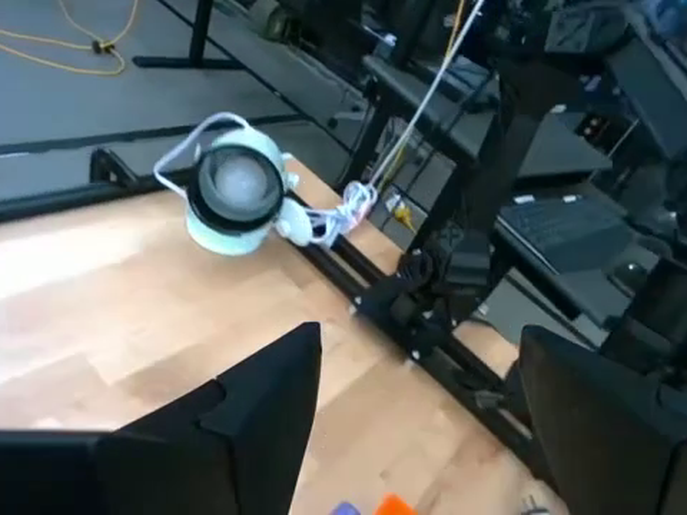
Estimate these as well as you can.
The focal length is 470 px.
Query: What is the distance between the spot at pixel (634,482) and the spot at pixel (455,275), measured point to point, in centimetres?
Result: roughly 48.2 centimetres
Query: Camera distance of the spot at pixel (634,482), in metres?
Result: About 0.062 metres from the camera.
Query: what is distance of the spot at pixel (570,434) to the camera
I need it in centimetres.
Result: I'd estimate 7.9 centimetres.
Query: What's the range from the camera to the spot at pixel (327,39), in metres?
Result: Estimated at 2.110 metres.
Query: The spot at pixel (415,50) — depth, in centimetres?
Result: It's about 109.3 centimetres away.
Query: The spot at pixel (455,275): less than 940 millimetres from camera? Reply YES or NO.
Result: YES
